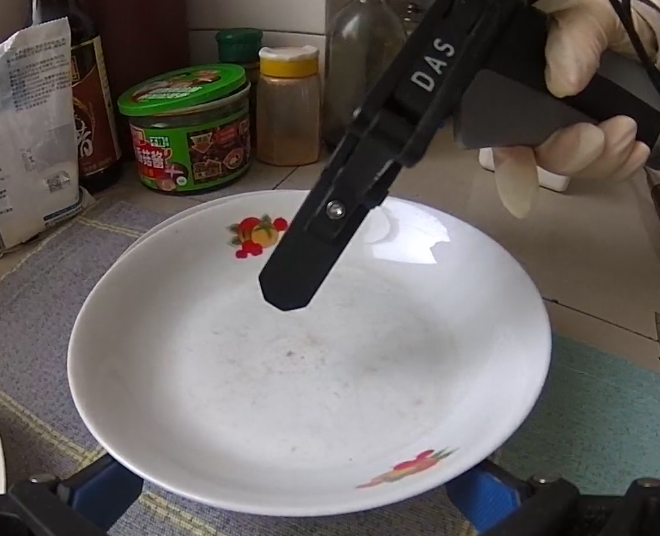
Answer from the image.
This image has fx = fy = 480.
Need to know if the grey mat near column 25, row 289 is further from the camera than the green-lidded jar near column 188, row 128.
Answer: No.
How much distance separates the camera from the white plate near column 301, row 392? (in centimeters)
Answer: About 16.0 centimetres.
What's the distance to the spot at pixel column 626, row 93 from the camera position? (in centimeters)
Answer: About 16.6 centimetres.
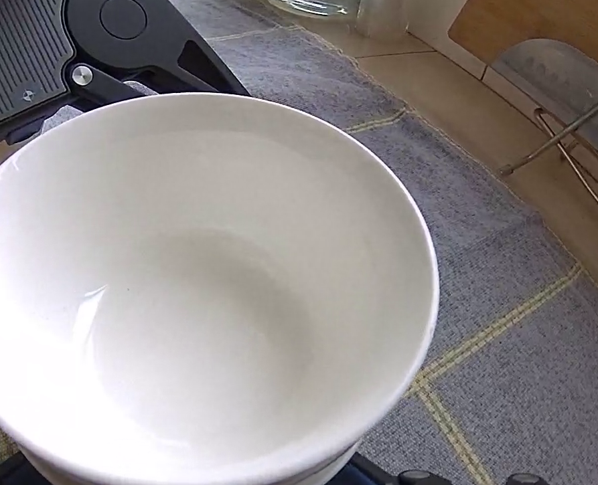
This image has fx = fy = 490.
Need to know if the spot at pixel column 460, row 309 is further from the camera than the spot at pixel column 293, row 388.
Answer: Yes.
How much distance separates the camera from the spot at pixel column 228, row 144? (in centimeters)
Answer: About 13.2 centimetres.
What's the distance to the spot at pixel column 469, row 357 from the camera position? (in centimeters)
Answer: About 21.4 centimetres.
